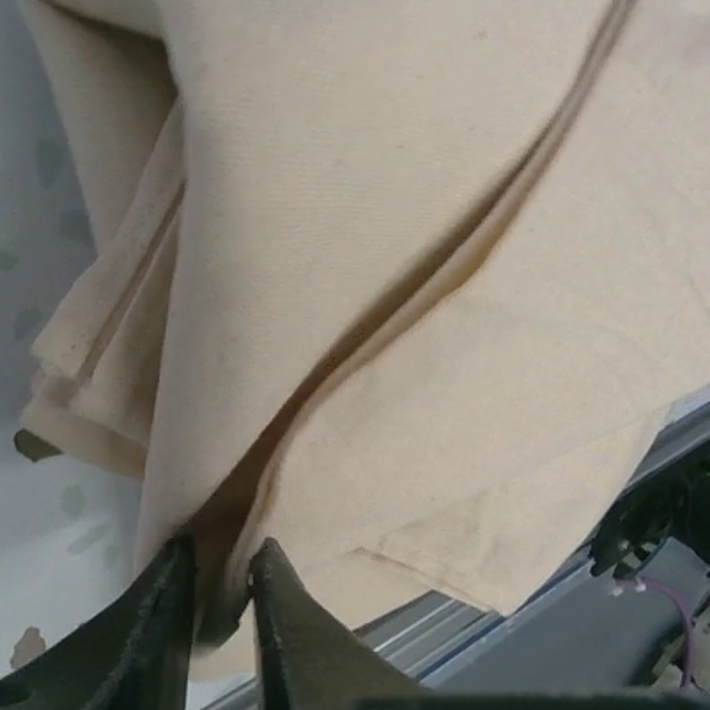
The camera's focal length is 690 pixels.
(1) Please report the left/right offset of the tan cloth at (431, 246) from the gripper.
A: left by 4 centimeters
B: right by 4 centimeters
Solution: B
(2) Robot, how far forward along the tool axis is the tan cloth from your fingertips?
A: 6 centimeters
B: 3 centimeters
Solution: B
